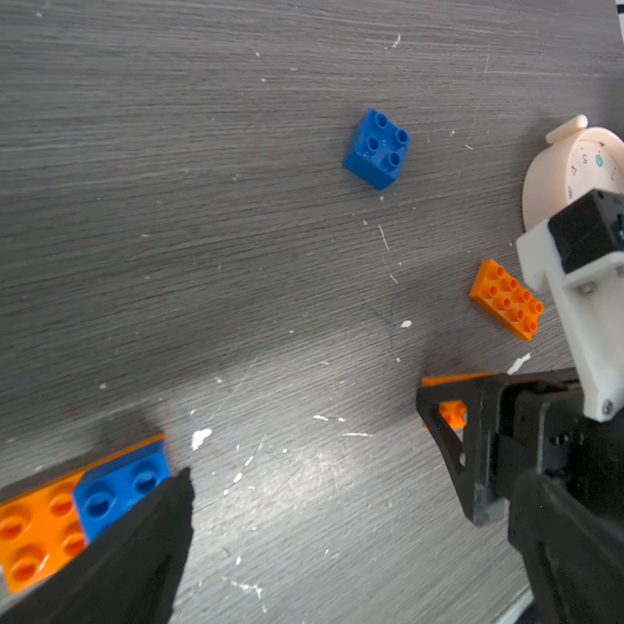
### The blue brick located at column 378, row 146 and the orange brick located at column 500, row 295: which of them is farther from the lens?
The orange brick sits farther back.

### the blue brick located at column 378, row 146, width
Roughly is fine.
My estimate is 4 cm.

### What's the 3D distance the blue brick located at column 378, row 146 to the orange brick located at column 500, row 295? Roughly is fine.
Approximately 14 cm.

